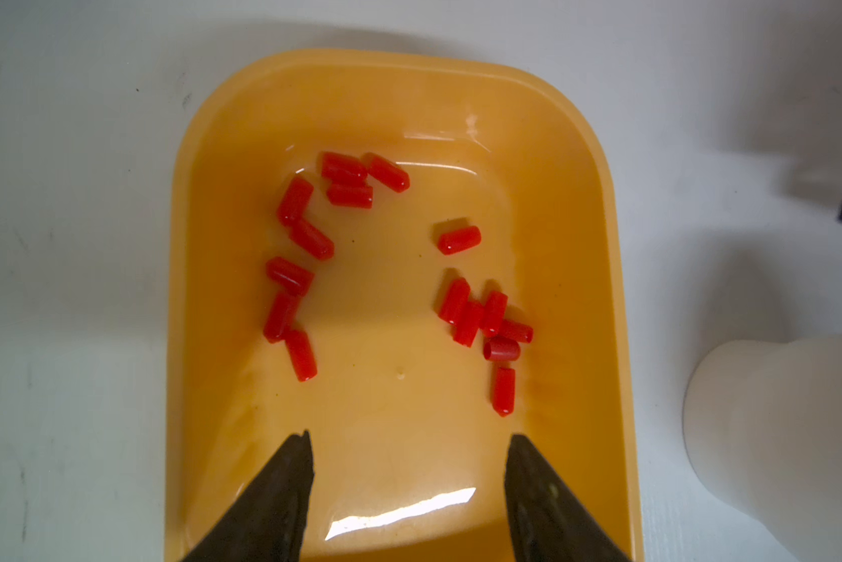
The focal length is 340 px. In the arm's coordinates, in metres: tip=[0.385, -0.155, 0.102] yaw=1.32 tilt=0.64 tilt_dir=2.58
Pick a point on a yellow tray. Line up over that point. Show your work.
Yellow tray: at (495, 145)
Where the gripper would land: (372, 385)
Offset right in the picture ≈ 0.060 m
Offset up in the picture ≈ 0.117 m
Picture right, in the arm's axes = (cos(yaw), sin(yaw)) = (cos(1.32), sin(1.32)) = (0.248, 0.969)
Picture up, in the arm's axes = (-sin(yaw), cos(yaw)) = (-0.969, 0.248)
Move = offset right × picture right + offset up × picture up = 0.060 × (0.248, 0.969) + 0.117 × (-0.969, 0.248) = (-0.098, 0.087) m
Target = tip + move = (0.385, -0.155) + (-0.098, 0.087) = (0.287, -0.068) m
Length of the move = √((-0.098)² + 0.087²) = 0.131 m
Lined up to begin with (within 0.02 m)? 0.131 ≥ 0.02, so no
